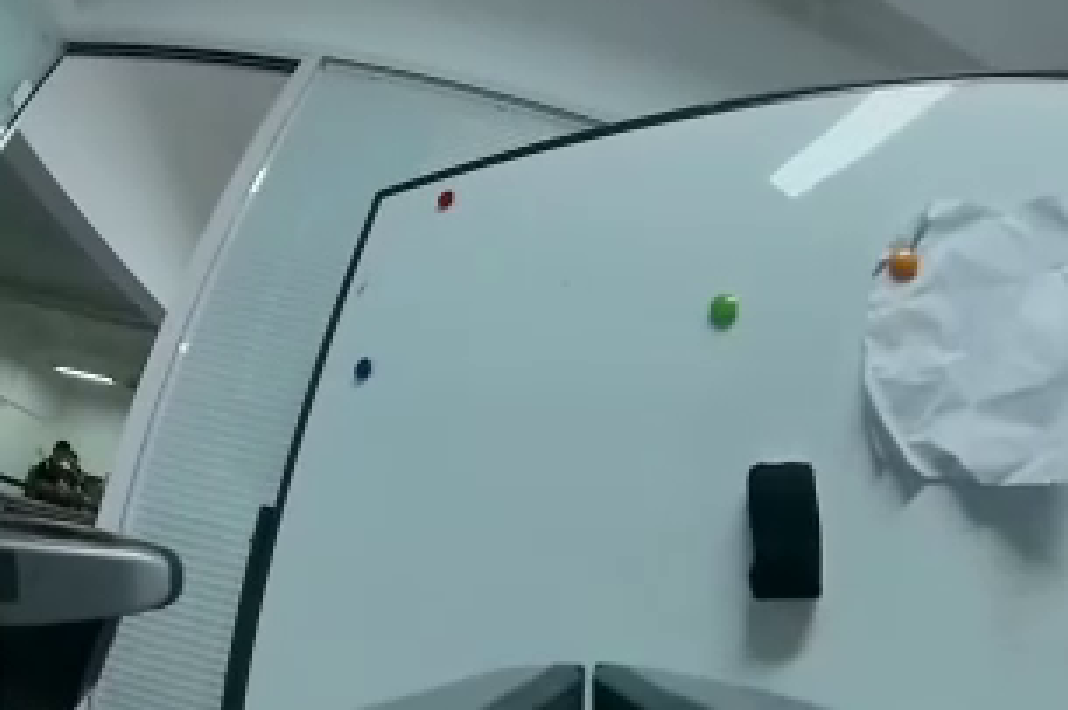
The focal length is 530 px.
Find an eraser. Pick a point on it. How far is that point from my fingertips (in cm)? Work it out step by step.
Where the fingertips would meet: at (554, 661), depth ≈ 10.7 cm
Eraser: at (786, 526), depth ≈ 39.8 cm
Forward = object depth - fingertip depth = 39.8 - 10.7 = 29.1 cm
Right of the fingertips ≈ 16.4 cm
Down from the fingertips ≈ 3.7 cm
Straight-line distance = √(forward² + right² + down²) = √(29.1² + 16.4² + 3.7²) = 33.6 cm
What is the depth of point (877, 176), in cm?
51.5
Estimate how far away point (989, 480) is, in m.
0.36
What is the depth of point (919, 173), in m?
0.50
